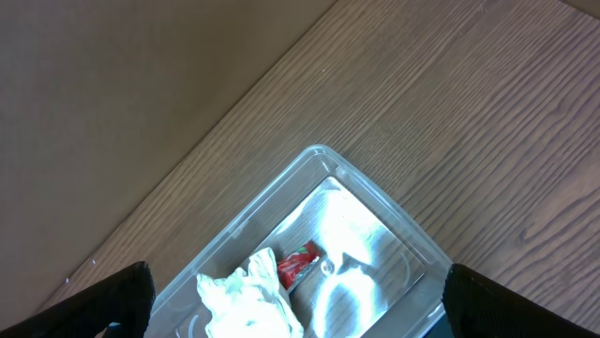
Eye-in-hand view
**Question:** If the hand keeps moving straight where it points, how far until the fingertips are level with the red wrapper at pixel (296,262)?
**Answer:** 20.8 centimeters

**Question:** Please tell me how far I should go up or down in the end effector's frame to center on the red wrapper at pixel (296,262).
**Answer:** down 17.8 centimeters

